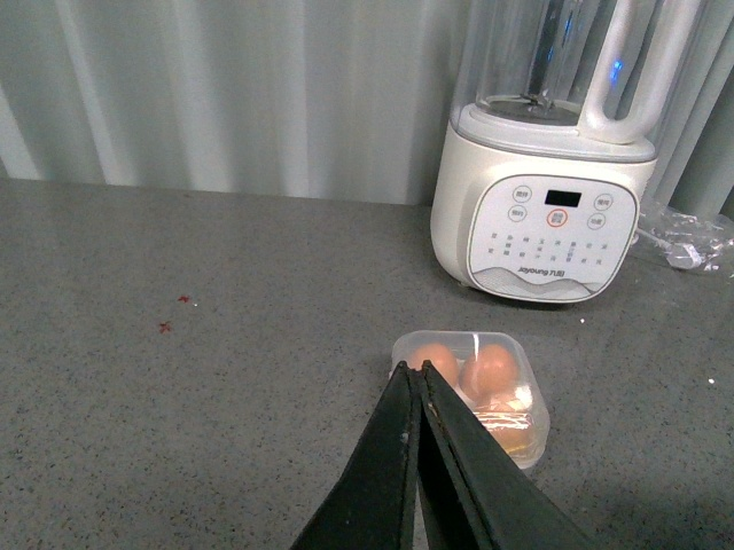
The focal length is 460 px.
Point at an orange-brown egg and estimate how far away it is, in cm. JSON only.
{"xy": [490, 371], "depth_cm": 31.5}
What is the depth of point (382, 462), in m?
0.068
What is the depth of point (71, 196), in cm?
68.3
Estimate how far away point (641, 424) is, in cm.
36.2
